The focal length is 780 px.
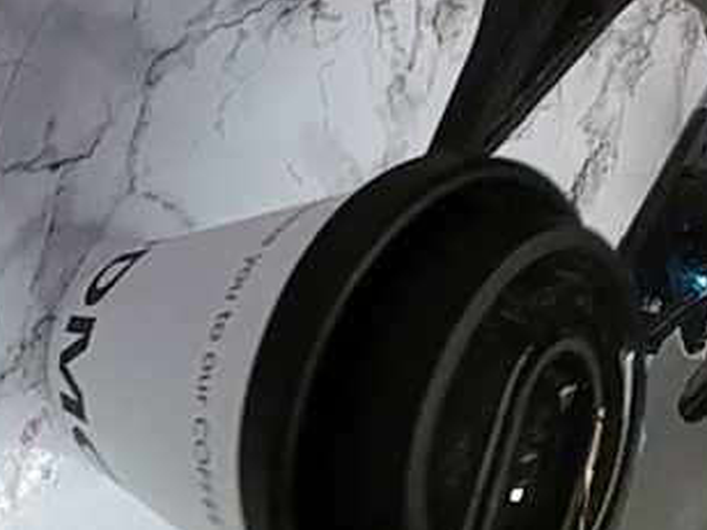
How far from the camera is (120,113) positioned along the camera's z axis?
0.198m

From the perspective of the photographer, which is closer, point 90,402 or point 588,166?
point 90,402

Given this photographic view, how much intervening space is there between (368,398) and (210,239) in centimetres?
6.0

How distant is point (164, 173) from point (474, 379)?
0.436ft

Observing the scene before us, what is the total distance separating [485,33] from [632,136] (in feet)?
1.025

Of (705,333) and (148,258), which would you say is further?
(705,333)

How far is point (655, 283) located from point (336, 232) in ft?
1.222

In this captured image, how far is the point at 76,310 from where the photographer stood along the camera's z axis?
0.173m

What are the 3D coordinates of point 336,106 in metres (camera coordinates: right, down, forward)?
(-0.006, -0.053, 0.254)

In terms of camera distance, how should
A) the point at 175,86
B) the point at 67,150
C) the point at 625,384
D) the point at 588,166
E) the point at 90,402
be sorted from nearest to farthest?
the point at 625,384 < the point at 90,402 < the point at 67,150 < the point at 175,86 < the point at 588,166

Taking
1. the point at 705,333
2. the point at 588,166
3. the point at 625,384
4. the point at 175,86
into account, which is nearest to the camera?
the point at 625,384

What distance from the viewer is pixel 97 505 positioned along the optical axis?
0.637ft

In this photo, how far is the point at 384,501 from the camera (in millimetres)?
95

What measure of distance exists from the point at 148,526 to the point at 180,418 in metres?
0.106

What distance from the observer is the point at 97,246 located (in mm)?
195

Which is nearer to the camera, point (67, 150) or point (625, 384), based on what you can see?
point (625, 384)

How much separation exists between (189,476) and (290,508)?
0.90 inches

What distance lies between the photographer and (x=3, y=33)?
17.3cm

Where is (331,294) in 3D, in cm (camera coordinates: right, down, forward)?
(-0.3, 0.4, 10.0)

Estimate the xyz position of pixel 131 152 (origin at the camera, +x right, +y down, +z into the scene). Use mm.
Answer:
(-60, -30, 201)

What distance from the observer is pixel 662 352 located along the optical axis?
45.7 cm

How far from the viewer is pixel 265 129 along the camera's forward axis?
0.764ft

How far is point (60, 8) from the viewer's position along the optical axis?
0.602 feet
